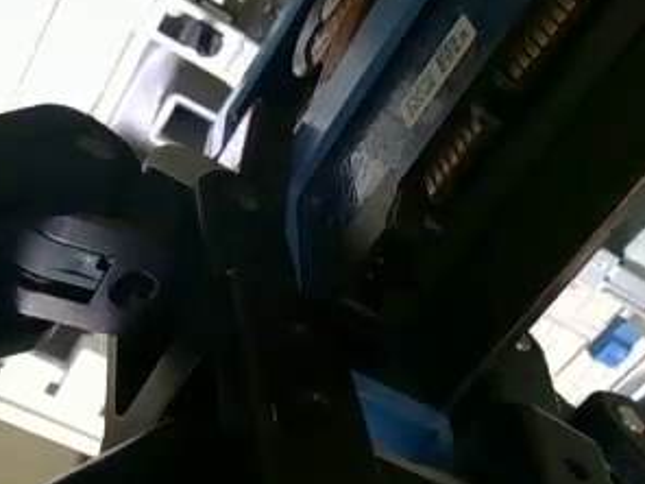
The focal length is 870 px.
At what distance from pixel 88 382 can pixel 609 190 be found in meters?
0.525

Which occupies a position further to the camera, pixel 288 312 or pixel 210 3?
pixel 210 3

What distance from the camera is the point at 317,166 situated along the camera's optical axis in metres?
0.139

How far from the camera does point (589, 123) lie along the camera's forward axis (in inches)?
3.96

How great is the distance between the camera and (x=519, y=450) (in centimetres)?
10.2

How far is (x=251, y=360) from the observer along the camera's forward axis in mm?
89

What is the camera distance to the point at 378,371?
0.118m

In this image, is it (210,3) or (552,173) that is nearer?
(552,173)

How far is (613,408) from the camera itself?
125mm

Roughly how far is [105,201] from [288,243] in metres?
0.025

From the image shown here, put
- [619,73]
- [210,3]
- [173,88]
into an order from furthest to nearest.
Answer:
[173,88] → [210,3] → [619,73]

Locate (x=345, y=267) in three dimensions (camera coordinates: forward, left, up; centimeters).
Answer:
(11.7, -0.3, -0.3)

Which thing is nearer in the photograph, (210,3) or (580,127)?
(580,127)

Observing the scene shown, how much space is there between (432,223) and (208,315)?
3.1 cm

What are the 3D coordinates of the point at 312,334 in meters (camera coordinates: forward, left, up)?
(0.099, 0.001, -0.010)

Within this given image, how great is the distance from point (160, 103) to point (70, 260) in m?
0.365

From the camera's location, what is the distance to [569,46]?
10.0 cm

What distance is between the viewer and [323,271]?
0.123 m

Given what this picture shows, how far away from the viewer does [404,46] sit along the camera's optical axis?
0.129 meters

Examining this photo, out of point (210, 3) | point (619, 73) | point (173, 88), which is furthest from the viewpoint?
point (173, 88)

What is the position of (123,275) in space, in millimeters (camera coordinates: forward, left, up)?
(112, 26, -4)
